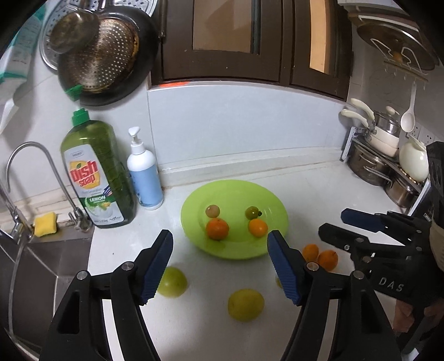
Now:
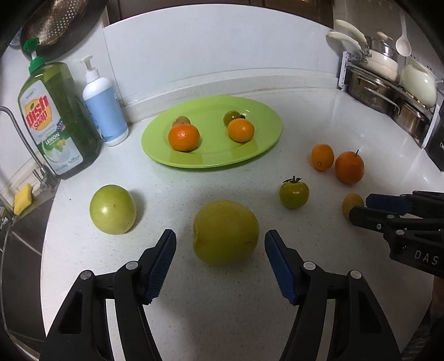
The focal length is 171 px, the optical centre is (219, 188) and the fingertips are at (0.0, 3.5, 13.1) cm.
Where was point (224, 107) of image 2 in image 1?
[246, 200]
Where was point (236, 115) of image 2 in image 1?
[255, 211]
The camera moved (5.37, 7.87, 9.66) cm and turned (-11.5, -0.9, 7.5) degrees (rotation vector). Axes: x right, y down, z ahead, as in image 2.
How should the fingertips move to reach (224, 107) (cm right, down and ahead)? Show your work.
In image 1: (246, 200)
Lens distortion: too large to triangulate
Depth by eye ~ 30.4 cm
Right of the camera ~ 0.9 cm
Down from the camera ~ -15.6 cm
Offset = (right, down, depth) - fingertips = (0.9, -15.6, 30.4) - (0.0, 3.5, 13.1) = (0.9, -19.1, 17.3) cm
Between the fingers? no
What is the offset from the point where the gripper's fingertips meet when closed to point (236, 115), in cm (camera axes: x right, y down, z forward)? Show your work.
In image 1: (255, 211)
Lens distortion: too large to triangulate
Depth by eye ~ 24.0 cm
Right of the camera ~ 2.4 cm
Down from the camera ~ -11.0 cm
Offset = (right, down, depth) - fingertips = (2.4, -11.0, 24.0) - (0.0, 3.5, 13.1) = (2.4, -14.5, 10.9) cm
Between the fingers? no
